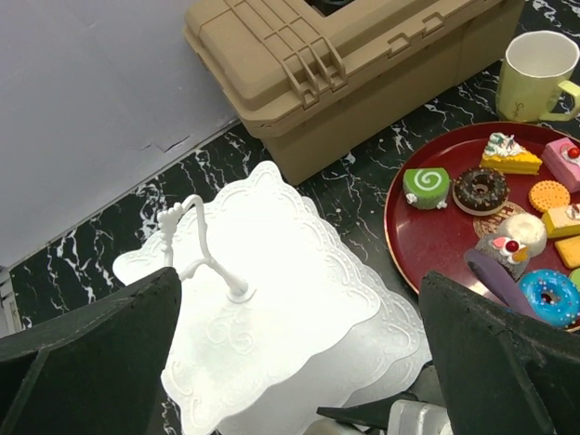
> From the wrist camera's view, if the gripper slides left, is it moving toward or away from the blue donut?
away from
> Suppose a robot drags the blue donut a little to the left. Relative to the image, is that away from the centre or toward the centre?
toward the centre
